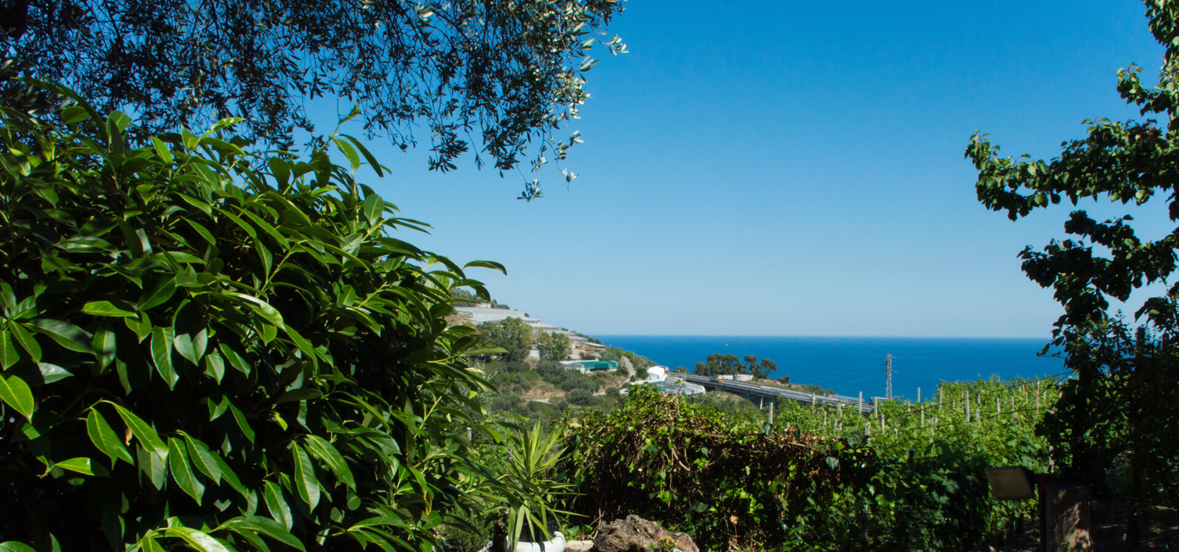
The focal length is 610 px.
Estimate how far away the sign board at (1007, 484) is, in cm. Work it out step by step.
Edges: (988, 481), (1034, 481)
Physical size ~ 26.8 cm
Size in pixels = 1034 - 988 = 46 px
Distance from the camera = focal length * physical size / size in pixels = 610 * 26.8 / 46 = 355.4 cm
